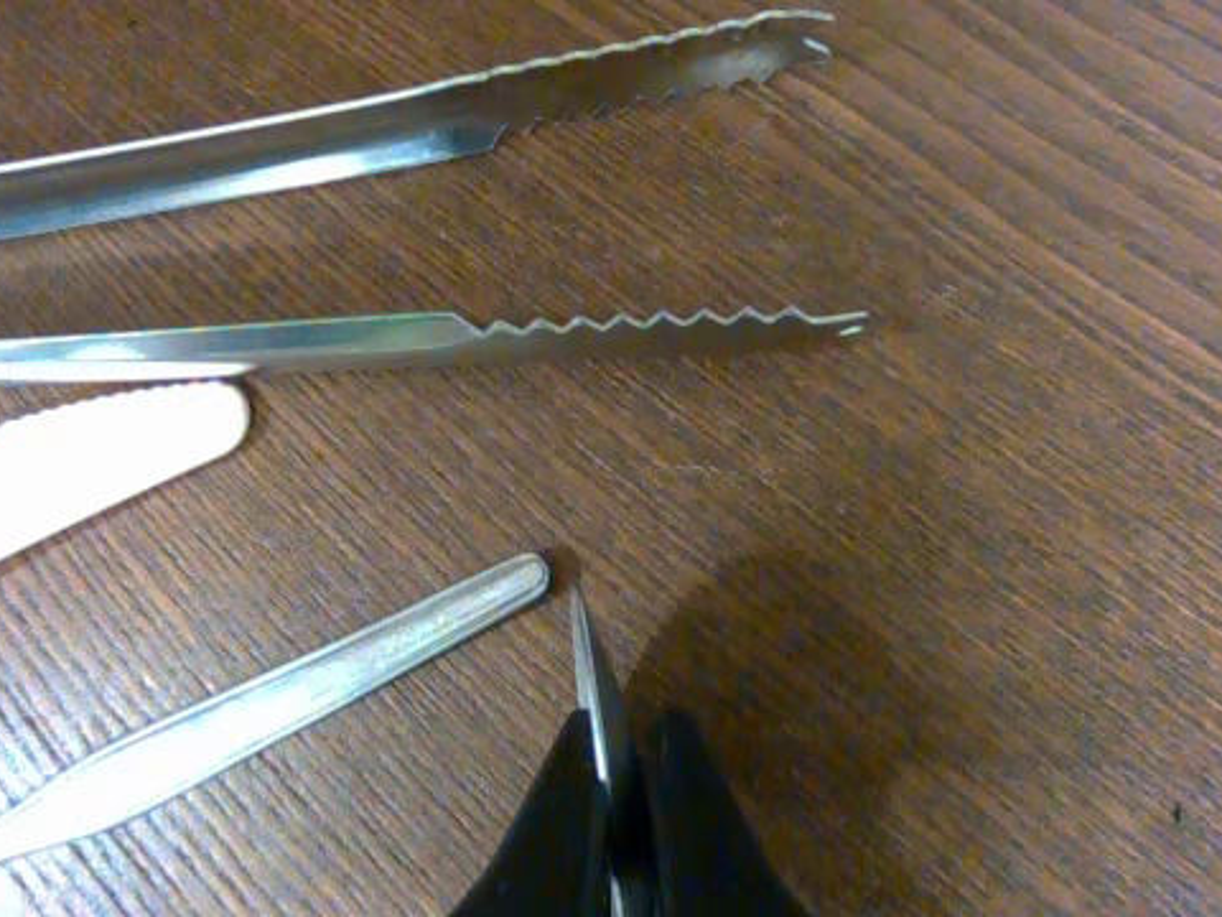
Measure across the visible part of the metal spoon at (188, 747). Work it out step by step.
Actual span ≈ 1.0 cm
Edge pixels: (174, 713), (203, 781)
Span in the image = √((203 - 174)² + (781 - 713)²) = 74 px
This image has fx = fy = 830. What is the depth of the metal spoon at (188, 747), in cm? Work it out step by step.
Depth = focal length × actual span / span in the image = 830 × 1.0 / 74 = 11.2 cm
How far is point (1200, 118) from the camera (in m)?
0.110
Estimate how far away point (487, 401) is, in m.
0.117
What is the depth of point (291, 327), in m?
0.120
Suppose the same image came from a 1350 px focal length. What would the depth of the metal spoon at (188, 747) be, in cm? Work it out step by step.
Depth = focal length × actual span / span in the image = 1350 × 1.0 / 74 = 18.2 cm
